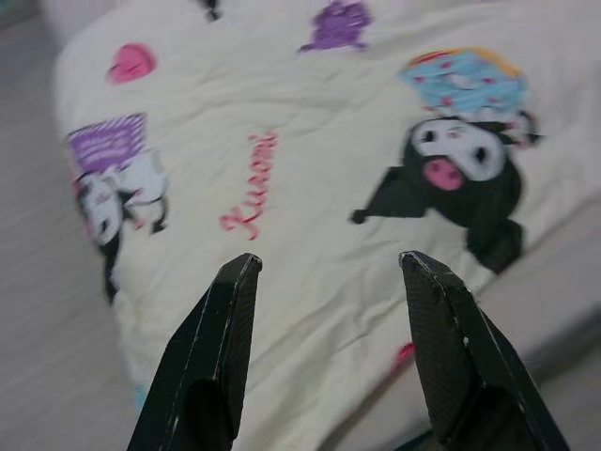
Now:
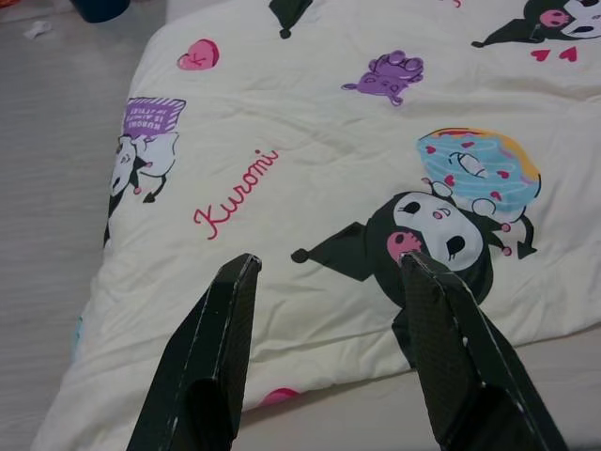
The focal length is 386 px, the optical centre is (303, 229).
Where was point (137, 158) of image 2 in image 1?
[117, 192]
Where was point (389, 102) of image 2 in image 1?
[353, 51]
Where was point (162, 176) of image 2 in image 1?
[159, 199]
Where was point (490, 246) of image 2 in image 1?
[508, 146]
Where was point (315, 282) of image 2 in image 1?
[385, 234]
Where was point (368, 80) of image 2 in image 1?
[321, 36]
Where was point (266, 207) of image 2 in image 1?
[293, 186]
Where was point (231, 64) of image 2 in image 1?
[172, 61]
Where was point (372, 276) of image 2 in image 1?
[430, 209]
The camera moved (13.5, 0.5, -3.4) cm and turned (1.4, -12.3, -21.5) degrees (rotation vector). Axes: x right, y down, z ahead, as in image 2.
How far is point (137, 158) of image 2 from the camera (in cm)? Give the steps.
Same point in image 1: (117, 192)
Lens distortion: small
Corrected for the turn = (117, 192) rotated by (-1.4, 12.3, 21.5) degrees = (232, 157)
Disparity in x = 232 - 137 = 95 px
Pixels from centre = 232 - 303 = -71 px
Depth = (focal length · move right - pixels from centre · move ahead) / disparity = (386 · 13.5 - (-71) · (-3.4)) / 95 = (5211 - 241.4) / 95 = 4969.6 / 95 = 52.3 cm
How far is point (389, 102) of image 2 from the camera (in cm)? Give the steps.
Same point in image 1: (353, 51)
Lens distortion: small
Corrected for the turn = (353, 51) rotated by (-1.4, 12.3, 21.5) degrees = (504, 98)
Disparity in x = 504 - 389 = 115 px
Pixels from centre = 504 - 303 = 201 px
Depth = (focal length · move right - pixels from centre · move ahead) / disparity = (386 · 13.5 - 201 · (-3.4)) / 115 = (5211 - (-683.4)) / 115 = 5894.4 / 115 = 51.3 cm
